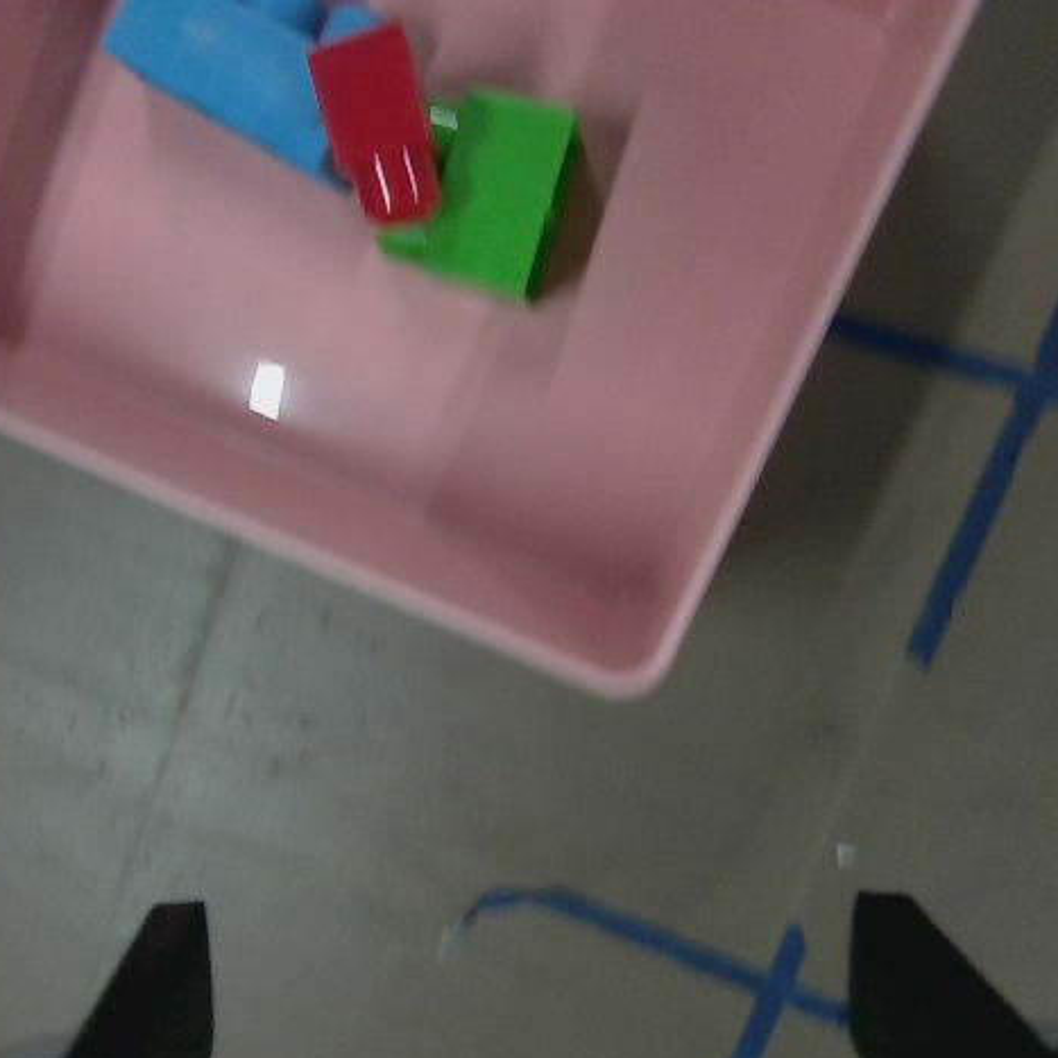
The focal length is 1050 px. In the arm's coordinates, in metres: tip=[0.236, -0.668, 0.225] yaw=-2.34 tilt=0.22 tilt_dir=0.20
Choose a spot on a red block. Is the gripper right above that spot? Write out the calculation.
Red block: pixel (368, 89)
Spot straight below the gripper: (598, 705)
Error right in the image ≈ -0.064 m
Error up in the image ≈ 0.205 m
Image right, in the arm's axes = (cos(yaw), sin(yaw)) = (cos(-2.34), sin(-2.34)) = (-0.696, -0.718)
Image up, in the arm's axes = (-sin(yaw), cos(yaw)) = (0.718, -0.696)
Move = error right × image right + error up × image up = -0.064 × (-0.696, -0.718) + 0.205 × (0.718, -0.696) = (0.192, -0.097) m
Goal = tip + move = (0.236, -0.668) + (0.192, -0.097) = (0.428, -0.765) m
Length of the move = √(0.192² + (-0.097)²) = 0.215 m
Lined up (within 0.02 m)? 0.215 ≥ 0.02, so no
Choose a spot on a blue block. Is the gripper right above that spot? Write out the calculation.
Blue block: pixel (227, 57)
Spot straight below the gripper: (598, 705)
Error right in the image ≈ -0.118 m
Error up in the image ≈ 0.228 m
Image right, in the arm's axes = (cos(yaw), sin(yaw)) = (cos(-2.34), sin(-2.34)) = (-0.696, -0.718)
Image up, in the arm's axes = (-sin(yaw), cos(yaw)) = (0.718, -0.696)
Move = error right × image right + error up × image up = -0.118 × (-0.696, -0.718) + 0.228 × (0.718, -0.696) = (0.246, -0.074) m
Goal = tip + move = (0.236, -0.668) + (0.246, -0.074) = (0.482, -0.742) m
Length of the move = √(0.246² + (-0.074)²) = 0.257 m
Lined up (within 0.02 m)? 0.257 ≥ 0.02, so no
